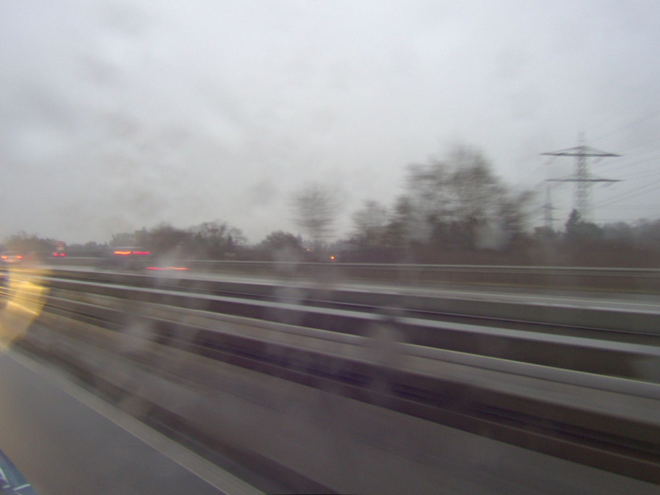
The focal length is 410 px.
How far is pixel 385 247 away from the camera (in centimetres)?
2393

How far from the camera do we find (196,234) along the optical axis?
7274 centimetres

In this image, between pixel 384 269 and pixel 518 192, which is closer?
pixel 384 269

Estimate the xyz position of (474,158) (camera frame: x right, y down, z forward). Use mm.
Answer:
(13378, -8044, 38684)

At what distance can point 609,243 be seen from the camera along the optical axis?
17696 millimetres

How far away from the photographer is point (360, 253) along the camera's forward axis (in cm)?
2437

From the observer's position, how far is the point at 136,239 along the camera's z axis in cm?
289

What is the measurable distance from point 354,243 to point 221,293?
36423 millimetres

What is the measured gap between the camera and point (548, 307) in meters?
3.52

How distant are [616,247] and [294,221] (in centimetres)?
1839

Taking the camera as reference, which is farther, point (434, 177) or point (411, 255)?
point (434, 177)

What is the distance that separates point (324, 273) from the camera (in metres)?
22.9

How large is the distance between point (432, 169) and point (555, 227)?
11.9 metres

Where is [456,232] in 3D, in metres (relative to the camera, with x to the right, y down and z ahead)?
(12.31, -1.46, 40.59)

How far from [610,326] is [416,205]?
3732 cm

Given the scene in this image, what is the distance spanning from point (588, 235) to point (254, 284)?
14.7 metres

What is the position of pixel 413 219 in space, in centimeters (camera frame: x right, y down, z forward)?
(803, -259, 3976)

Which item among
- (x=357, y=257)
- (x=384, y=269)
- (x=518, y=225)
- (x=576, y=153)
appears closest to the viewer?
(x=384, y=269)

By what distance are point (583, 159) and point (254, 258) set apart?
70984mm

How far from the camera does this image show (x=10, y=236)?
3341 mm

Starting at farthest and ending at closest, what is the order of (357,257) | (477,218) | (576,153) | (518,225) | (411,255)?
(576,153), (477,218), (518,225), (357,257), (411,255)

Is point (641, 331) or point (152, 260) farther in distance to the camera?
point (152, 260)

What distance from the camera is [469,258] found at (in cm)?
2103
